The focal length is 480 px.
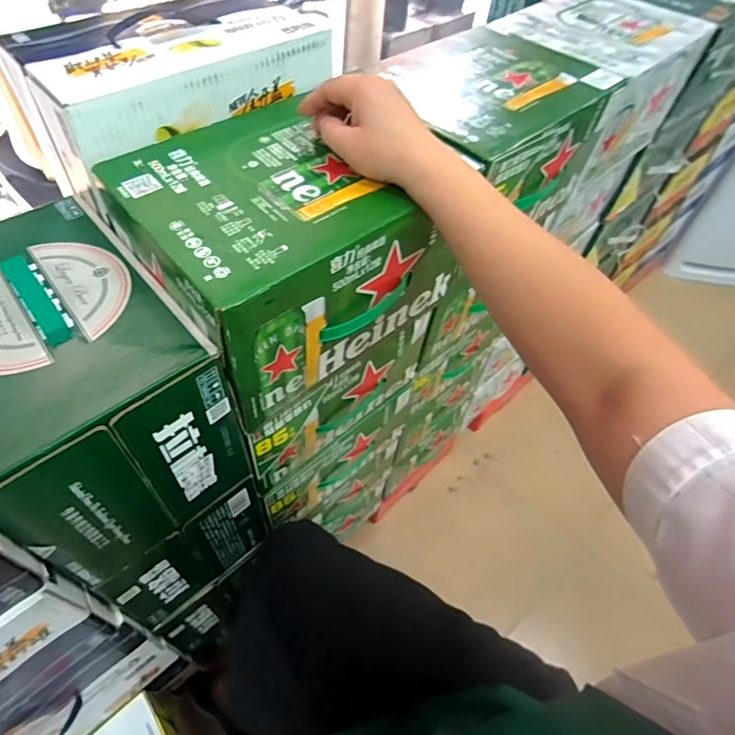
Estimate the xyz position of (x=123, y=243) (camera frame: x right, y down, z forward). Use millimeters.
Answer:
(-221, -112, 403)

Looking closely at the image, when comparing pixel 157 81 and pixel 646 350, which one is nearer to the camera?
pixel 646 350

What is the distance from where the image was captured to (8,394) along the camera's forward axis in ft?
0.99

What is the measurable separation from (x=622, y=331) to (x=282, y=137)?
0.32 metres

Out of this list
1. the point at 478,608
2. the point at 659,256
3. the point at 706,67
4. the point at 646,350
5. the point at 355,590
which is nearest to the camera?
the point at 646,350

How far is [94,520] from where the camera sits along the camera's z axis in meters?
0.35

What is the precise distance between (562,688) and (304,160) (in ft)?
1.83

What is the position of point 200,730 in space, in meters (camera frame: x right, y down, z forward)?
(-0.305, 0.647, 0.881)

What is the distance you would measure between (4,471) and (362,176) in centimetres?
32.5

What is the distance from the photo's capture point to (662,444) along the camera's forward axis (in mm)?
268

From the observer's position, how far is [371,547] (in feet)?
4.14

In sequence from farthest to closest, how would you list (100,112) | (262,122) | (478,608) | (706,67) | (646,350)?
(478,608)
(706,67)
(262,122)
(100,112)
(646,350)

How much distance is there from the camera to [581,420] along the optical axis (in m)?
0.33

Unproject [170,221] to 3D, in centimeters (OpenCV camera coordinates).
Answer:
(-14.9, -11.0, 33.8)

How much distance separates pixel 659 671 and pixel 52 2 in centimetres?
178.6

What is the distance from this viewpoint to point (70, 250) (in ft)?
1.28

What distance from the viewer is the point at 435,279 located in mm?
505

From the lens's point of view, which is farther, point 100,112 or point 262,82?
point 262,82

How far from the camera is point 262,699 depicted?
0.57 meters

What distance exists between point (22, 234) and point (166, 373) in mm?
229

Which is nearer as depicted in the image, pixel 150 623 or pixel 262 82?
pixel 262 82

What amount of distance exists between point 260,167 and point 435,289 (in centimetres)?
22.5

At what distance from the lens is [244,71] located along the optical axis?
0.42 m
